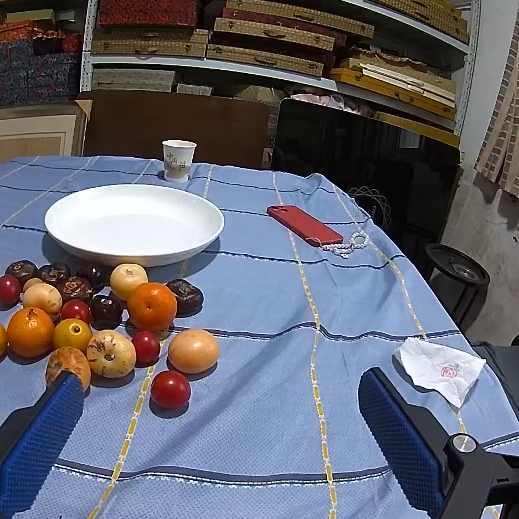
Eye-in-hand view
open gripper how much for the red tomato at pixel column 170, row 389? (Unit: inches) 1.2 in
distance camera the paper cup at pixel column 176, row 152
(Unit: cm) 67.6 cm
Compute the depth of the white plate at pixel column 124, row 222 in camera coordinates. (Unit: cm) 50.3 cm
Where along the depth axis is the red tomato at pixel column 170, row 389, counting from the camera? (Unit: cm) 24.3 cm
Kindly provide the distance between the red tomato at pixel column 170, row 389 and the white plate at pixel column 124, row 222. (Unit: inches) 13.0 in
